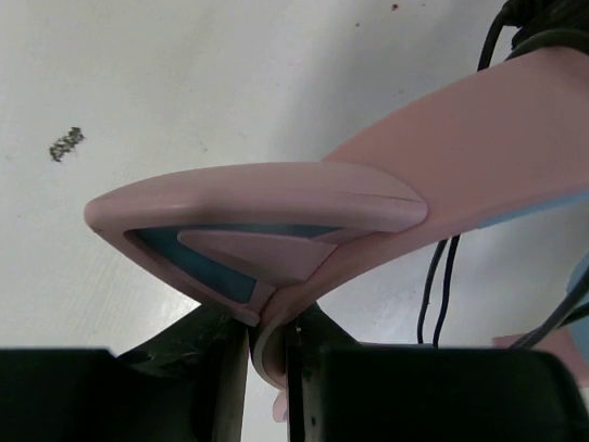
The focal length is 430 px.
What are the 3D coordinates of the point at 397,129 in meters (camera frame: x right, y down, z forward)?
(0.020, -0.017, 0.082)

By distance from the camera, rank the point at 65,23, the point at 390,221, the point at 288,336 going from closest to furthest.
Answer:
the point at 390,221, the point at 288,336, the point at 65,23

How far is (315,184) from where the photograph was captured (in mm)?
70

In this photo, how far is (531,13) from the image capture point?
102 millimetres

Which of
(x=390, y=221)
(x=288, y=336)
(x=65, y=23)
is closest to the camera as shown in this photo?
(x=390, y=221)

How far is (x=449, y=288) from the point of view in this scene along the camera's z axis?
306mm

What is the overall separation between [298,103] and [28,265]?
224 millimetres

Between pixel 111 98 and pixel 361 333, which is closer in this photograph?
pixel 111 98

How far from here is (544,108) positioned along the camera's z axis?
0.242 feet

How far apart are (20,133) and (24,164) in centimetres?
2.1

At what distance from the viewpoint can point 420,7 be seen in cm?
28.2

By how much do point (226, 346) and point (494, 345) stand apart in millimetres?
289

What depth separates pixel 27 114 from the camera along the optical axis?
0.943 ft

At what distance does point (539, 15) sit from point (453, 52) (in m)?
0.20

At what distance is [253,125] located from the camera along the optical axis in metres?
0.29

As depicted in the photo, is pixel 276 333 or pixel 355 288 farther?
pixel 355 288

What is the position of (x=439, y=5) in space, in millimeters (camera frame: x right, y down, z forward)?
(94, -140, 282)

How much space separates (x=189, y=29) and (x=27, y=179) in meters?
0.15

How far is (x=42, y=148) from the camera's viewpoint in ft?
0.95

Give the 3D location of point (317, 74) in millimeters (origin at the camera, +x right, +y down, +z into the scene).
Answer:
(15, -97, 287)

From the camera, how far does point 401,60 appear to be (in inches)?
11.27
